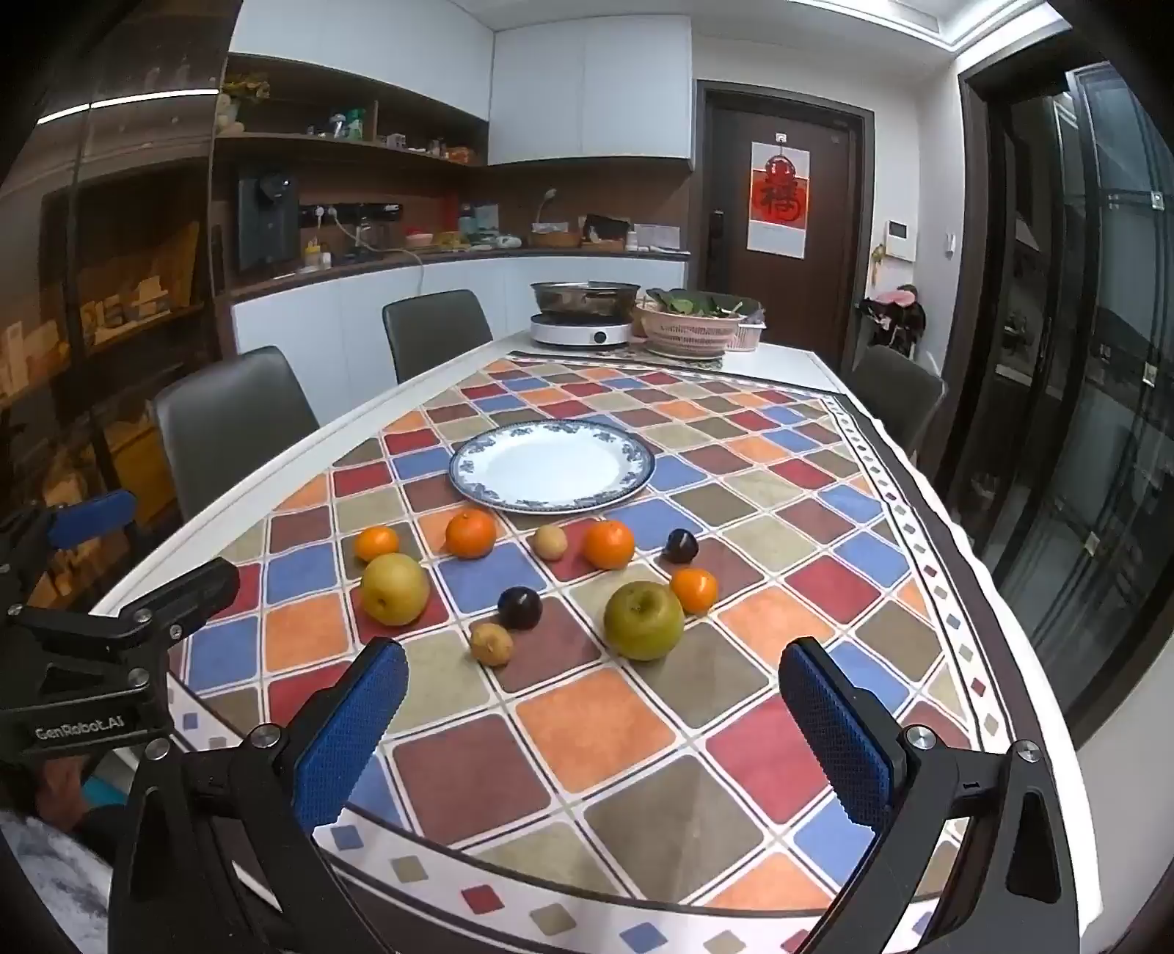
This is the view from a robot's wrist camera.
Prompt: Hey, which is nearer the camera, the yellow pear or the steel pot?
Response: the yellow pear

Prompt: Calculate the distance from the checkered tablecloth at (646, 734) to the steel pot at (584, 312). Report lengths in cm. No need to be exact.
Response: about 93 centimeters

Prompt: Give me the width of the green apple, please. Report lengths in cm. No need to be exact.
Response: about 5 centimeters

